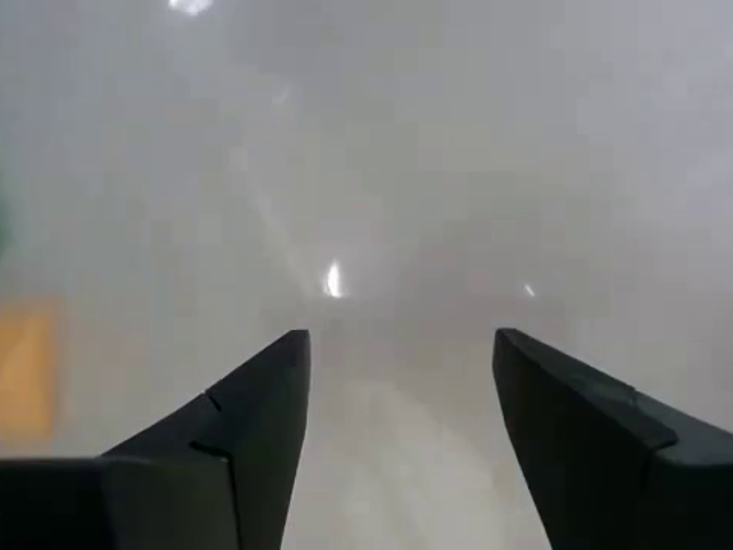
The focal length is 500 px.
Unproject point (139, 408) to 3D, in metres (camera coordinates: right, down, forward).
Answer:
(-0.097, 0.057, 0.213)

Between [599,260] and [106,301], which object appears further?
[106,301]

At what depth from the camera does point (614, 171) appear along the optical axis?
18.9cm

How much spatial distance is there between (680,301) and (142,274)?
0.215m

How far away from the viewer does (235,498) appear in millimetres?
61

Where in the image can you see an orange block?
[5,367]

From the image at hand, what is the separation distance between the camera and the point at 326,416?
20.1 centimetres

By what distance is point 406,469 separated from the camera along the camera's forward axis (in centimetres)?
19.6

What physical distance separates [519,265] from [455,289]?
2.6 centimetres

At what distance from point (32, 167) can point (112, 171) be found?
0.129ft

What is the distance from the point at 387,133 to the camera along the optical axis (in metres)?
0.201

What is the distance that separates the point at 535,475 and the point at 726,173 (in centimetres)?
15.8

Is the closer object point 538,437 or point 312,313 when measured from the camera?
point 538,437

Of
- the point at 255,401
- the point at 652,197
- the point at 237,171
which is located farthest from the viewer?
the point at 237,171

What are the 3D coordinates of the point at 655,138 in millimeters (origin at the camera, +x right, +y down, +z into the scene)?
(110, -52, 187)

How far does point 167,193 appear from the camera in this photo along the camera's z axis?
21.3 cm

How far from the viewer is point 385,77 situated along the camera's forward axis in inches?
7.94

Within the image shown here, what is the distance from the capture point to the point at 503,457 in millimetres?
191
